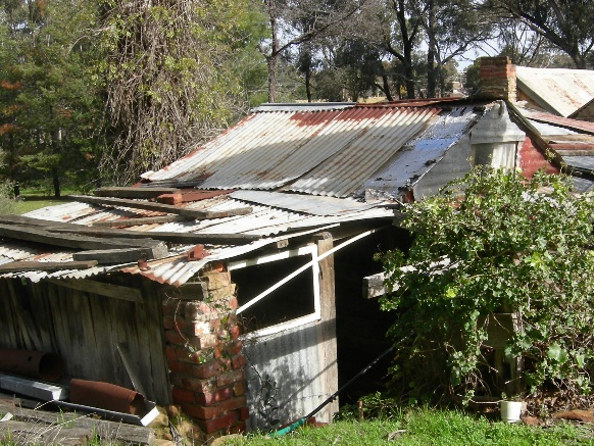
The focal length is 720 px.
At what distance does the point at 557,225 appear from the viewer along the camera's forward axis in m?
5.69

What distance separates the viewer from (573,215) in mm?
5822

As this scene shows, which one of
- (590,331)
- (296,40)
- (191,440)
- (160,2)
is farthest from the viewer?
(296,40)

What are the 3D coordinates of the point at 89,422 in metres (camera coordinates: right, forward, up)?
(-1.81, 6.40, -1.74)

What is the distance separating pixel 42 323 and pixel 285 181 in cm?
331

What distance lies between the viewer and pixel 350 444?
17.8 ft

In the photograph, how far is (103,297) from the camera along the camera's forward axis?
772 centimetres

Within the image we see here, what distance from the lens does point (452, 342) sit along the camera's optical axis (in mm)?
5976

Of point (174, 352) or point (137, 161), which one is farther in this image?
point (137, 161)

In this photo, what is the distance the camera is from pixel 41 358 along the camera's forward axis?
26.5ft

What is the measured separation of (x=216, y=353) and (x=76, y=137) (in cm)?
2534

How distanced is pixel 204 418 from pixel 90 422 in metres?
1.00

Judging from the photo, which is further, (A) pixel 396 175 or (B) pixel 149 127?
(B) pixel 149 127

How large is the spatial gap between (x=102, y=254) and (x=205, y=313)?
1.07m

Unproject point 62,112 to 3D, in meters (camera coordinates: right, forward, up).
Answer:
(-9.60, 30.17, 4.53)

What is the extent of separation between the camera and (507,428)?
544cm

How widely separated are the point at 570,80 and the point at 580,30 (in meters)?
12.1

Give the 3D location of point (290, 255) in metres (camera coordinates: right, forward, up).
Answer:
(-0.06, 7.04, -0.32)

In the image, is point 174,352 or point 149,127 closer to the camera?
point 174,352

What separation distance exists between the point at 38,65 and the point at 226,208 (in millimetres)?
25312

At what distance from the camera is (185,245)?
692 centimetres

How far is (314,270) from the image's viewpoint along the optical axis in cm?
733

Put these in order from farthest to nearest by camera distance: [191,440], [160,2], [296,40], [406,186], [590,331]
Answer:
[296,40]
[160,2]
[406,186]
[191,440]
[590,331]
